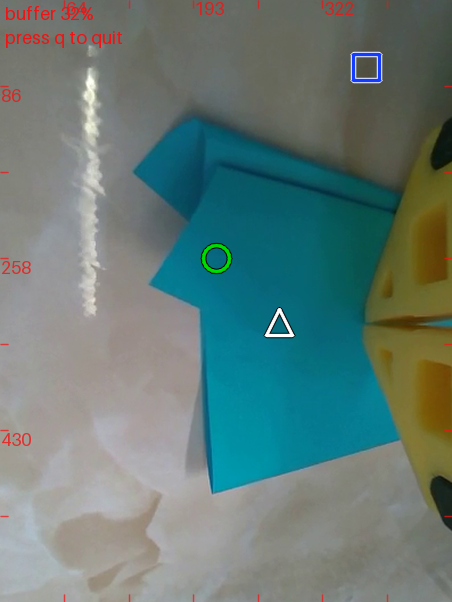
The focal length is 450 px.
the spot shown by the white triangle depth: 0.083 m.
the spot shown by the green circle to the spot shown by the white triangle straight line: 0.019 m.
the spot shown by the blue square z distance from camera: 0.065 m.
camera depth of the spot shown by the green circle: 0.072 m.
